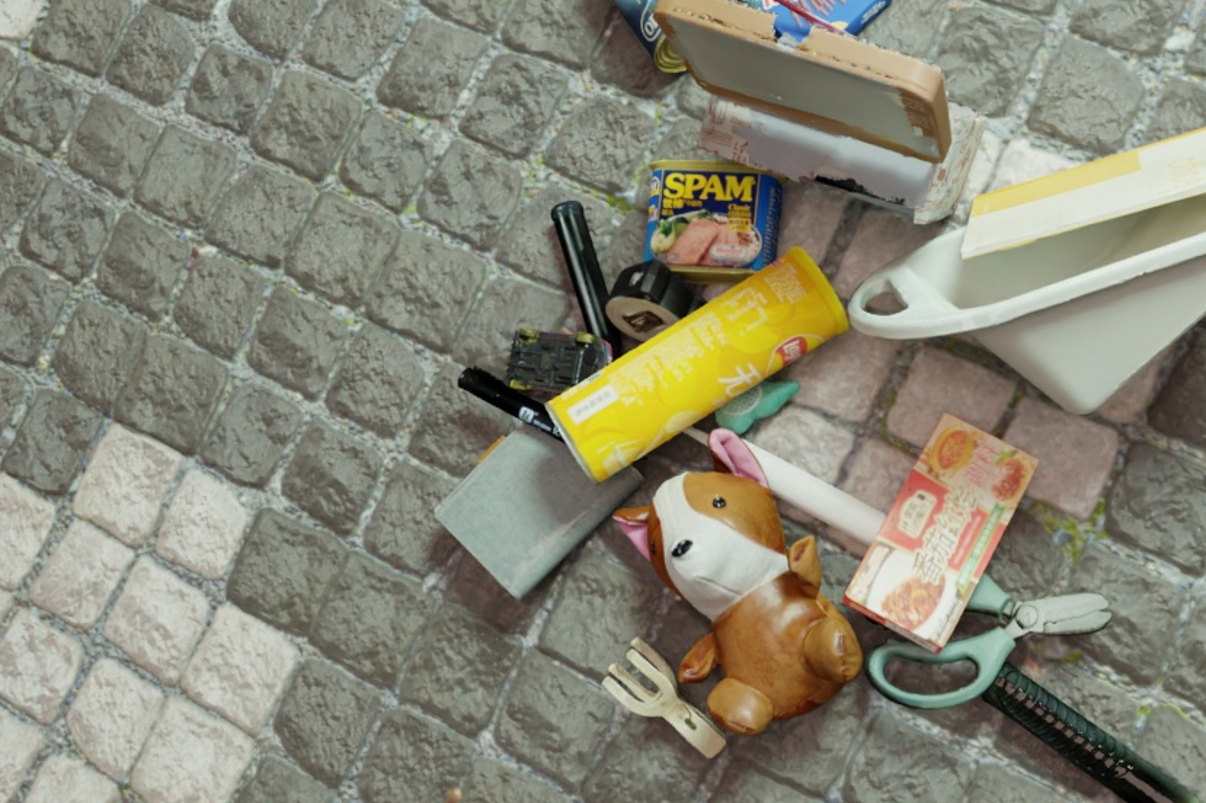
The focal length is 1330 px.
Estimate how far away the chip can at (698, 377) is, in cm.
94.1
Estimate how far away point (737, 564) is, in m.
0.860
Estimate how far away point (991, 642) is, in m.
0.891
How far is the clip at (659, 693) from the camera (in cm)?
96.6
